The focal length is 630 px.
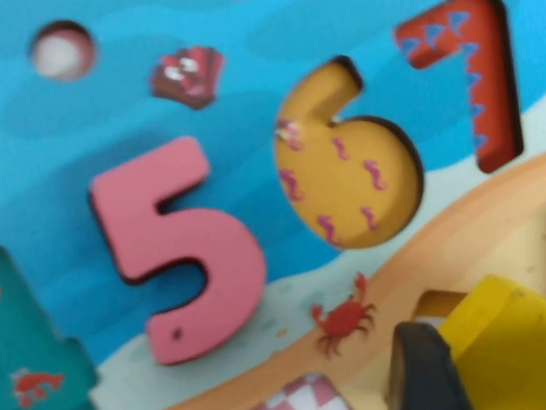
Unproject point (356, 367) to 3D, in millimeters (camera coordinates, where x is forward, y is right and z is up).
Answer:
(123, 16, -32)

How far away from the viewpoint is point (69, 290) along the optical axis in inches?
4.51

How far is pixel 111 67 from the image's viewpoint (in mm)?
123

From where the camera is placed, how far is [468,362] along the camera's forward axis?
4.24 inches

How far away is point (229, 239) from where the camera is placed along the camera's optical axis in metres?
0.12

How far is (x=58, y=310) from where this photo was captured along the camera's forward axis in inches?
4.48

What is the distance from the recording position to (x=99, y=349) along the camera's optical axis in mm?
114

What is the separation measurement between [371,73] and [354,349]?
0.188 feet

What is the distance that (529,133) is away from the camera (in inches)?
5.47

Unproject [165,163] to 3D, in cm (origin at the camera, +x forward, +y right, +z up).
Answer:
(11.5, -1.9, 0.7)

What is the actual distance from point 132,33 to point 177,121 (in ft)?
0.06

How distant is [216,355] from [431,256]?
48 millimetres

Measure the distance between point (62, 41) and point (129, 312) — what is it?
2.10 inches

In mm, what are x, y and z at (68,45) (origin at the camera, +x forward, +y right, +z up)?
(123, -39, 31)

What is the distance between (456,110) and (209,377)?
76 millimetres

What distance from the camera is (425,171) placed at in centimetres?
13.3

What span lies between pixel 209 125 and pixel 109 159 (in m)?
0.02

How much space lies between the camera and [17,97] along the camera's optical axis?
0.12m
